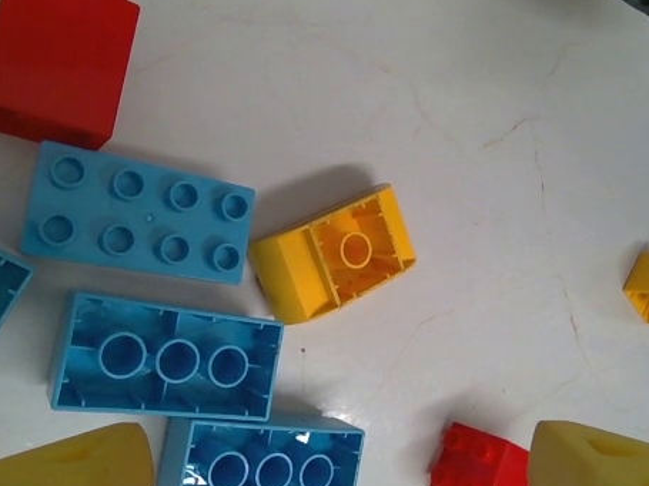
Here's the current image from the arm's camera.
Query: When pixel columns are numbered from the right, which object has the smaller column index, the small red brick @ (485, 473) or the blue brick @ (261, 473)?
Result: The small red brick
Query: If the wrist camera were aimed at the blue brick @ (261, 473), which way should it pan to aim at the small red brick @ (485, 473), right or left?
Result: Right
